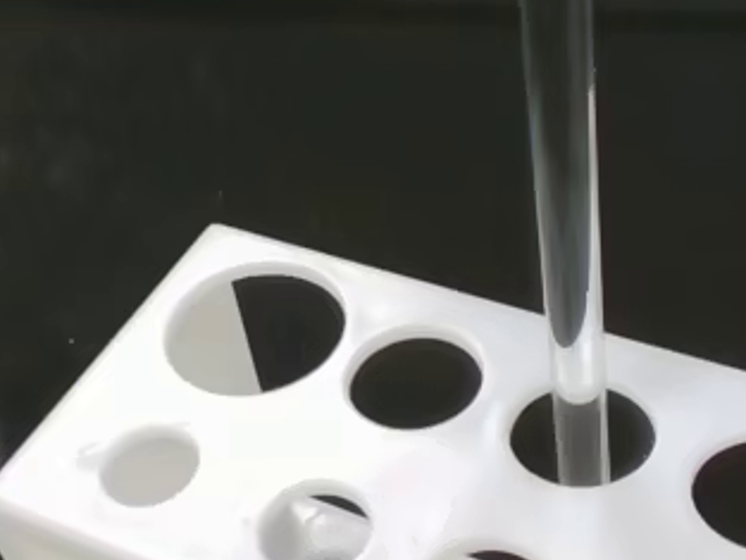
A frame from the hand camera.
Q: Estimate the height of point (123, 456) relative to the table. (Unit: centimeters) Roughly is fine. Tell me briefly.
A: Point (123, 456) is 9 centimeters above the table.
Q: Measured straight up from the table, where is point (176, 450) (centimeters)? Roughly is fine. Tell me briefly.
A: Relative to the table, the height of point (176, 450) is 9 centimeters.
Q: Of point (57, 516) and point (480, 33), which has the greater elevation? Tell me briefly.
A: The one that's higher is point (57, 516).
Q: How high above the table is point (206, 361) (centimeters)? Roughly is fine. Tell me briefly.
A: Relative to the table, the height of point (206, 361) is 8 centimeters.
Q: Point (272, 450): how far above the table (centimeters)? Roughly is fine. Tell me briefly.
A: Measured up from the table, point (272, 450) is at 9 centimeters.
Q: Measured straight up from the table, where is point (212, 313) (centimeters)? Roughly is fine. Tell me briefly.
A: Measured up from the table, point (212, 313) is at 8 centimeters.
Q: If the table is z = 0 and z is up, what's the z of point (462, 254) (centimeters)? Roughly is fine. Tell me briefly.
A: Measured up from the table, point (462, 254) is at 0 centimeters.
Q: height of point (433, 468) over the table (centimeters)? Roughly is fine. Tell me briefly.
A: Relative to the table, the height of point (433, 468) is 9 centimeters.
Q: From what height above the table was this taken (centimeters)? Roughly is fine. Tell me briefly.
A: The camera is 26 centimeters above the table.
